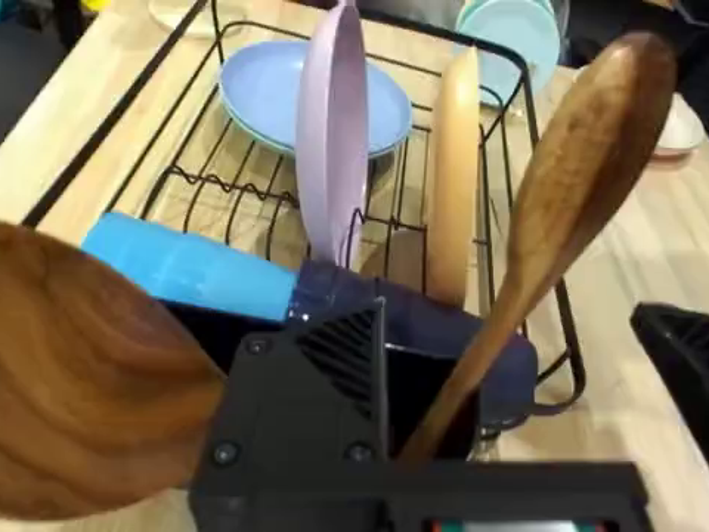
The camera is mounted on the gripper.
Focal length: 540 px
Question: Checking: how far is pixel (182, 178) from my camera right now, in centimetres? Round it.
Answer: Roughly 45 centimetres.

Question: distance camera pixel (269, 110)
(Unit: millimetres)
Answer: Roughly 500 millimetres.

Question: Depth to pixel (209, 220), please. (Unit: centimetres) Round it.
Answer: Roughly 42 centimetres.

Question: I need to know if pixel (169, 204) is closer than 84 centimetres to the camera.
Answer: Yes.

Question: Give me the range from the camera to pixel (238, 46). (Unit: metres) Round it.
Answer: Roughly 0.60 metres.

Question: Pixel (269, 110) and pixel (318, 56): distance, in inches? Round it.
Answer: Roughly 9 inches.

